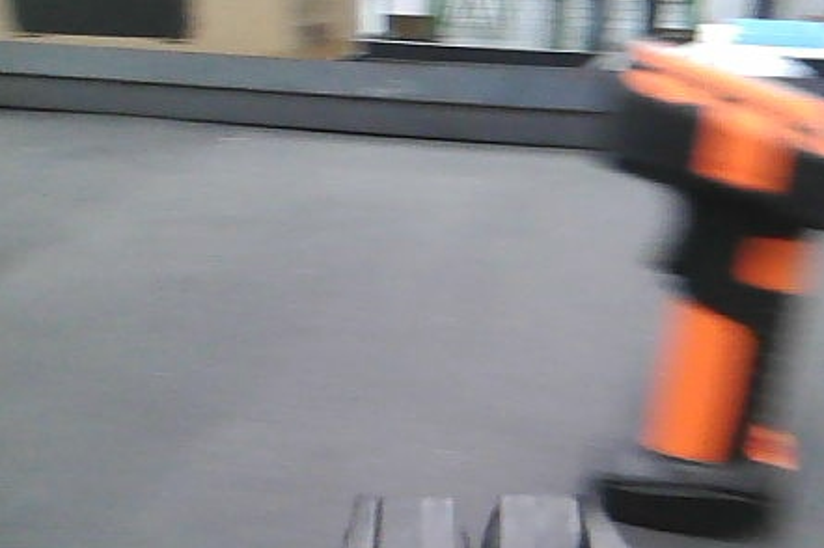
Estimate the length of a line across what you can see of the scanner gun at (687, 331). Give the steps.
True span ≈ 17.8 cm
Edge pixels: (631, 524), (762, 79)
Span in the image = √((762 - 631)² + (524 - 79)²) = 464 px
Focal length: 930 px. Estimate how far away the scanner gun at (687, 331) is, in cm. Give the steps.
Distance from the camera = focal length × true span / span in the image = 930 × 17.8 / 464 = 35.7 cm
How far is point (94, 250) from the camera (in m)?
0.674
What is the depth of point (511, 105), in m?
0.995
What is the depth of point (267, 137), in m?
1.027
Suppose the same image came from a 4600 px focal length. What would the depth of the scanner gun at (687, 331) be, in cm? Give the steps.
Distance from the camera = focal length × true span / span in the image = 4600 × 17.8 / 464 = 176.5 cm
